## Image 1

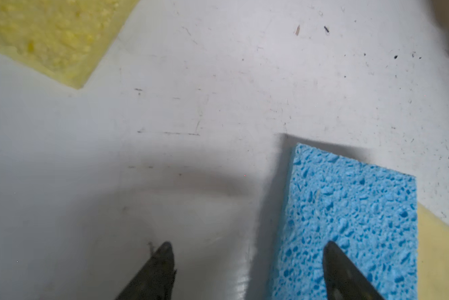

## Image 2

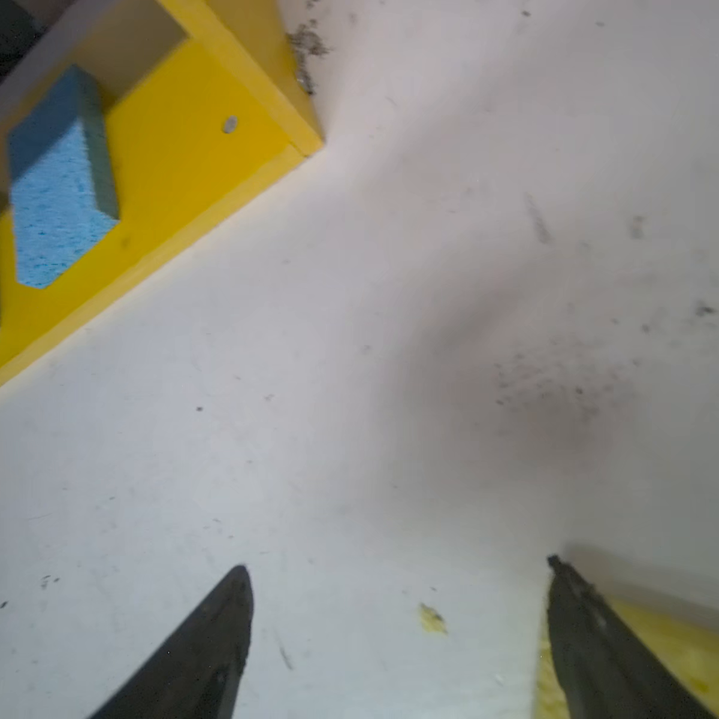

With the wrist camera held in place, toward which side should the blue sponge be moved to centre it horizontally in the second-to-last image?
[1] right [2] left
2
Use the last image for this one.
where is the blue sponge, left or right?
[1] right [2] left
2
